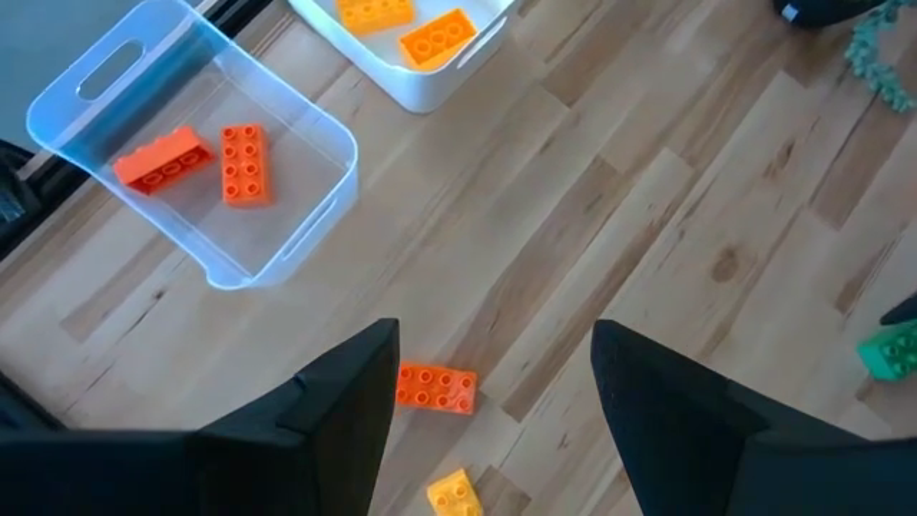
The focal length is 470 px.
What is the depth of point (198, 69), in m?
0.39
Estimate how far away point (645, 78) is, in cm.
43.1
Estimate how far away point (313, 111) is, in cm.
33.6
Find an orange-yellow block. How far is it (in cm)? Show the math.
Location: (431, 43)
Edge pixels: (405, 59), (471, 25)
Span in the image = √((471 - 405)² + (59 - 25)²) = 74 px
True span ≈ 6.5 cm
Depth = focal length · true span / span in the image = 470 · 6.5 / 74 = 41.3 cm
